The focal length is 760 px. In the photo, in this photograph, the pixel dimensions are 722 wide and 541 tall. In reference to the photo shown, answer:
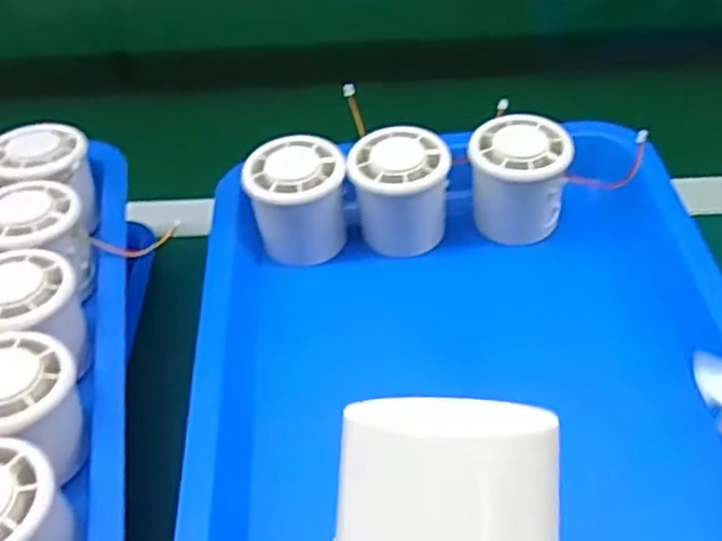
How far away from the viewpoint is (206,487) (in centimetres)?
32.3

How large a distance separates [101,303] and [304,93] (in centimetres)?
92.6

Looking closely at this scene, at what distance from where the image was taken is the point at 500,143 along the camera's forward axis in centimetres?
42.3

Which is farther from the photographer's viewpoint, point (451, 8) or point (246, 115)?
point (246, 115)

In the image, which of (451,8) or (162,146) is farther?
(162,146)

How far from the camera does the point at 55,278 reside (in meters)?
0.381

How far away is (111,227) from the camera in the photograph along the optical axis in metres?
0.445

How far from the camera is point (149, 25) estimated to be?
3.902ft

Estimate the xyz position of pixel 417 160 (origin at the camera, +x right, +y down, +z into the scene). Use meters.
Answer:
(0.031, -0.062, 0.420)

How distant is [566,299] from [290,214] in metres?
0.157

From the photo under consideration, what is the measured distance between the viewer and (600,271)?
40.9 centimetres

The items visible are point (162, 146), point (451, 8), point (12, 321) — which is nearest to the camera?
point (12, 321)

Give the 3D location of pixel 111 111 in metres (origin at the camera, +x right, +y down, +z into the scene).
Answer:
(-0.395, -0.253, 1.219)

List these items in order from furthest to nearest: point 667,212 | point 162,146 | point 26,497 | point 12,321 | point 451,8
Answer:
1. point 162,146
2. point 451,8
3. point 667,212
4. point 12,321
5. point 26,497

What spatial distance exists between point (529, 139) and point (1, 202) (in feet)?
0.962

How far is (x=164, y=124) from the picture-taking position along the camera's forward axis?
1262 millimetres

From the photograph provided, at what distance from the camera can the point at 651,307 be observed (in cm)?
38.2

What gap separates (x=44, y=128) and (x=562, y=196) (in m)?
0.315

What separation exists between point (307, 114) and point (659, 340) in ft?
3.239

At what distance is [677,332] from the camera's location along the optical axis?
36.7cm

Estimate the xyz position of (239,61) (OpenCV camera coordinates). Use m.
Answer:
(-0.200, -0.344, 1.255)

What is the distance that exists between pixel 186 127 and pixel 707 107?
805 millimetres
